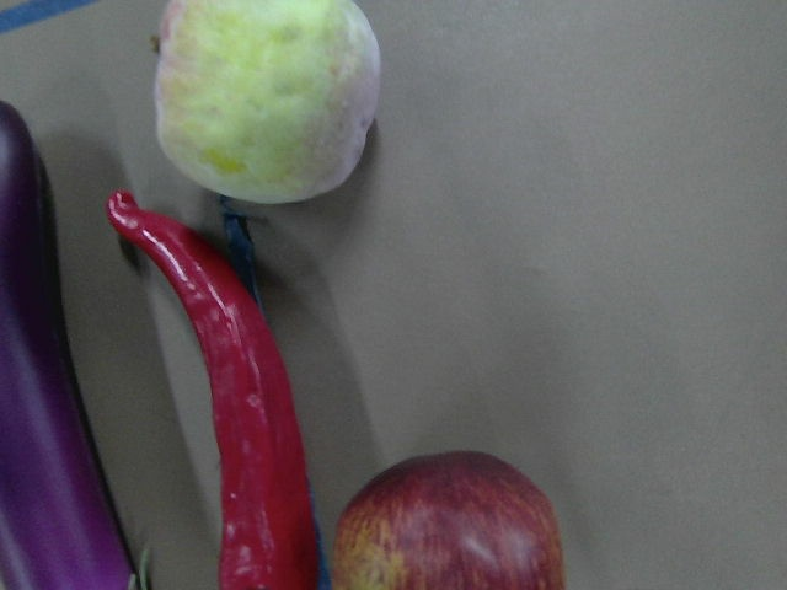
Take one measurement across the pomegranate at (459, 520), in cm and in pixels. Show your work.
Actual span: about 6.5 cm
Endpoints: (340, 520), (556, 520)
Span in the image = 556 - 340 = 216 px
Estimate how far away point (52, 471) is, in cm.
20.4
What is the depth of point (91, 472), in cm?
21.4
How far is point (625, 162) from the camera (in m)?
0.21
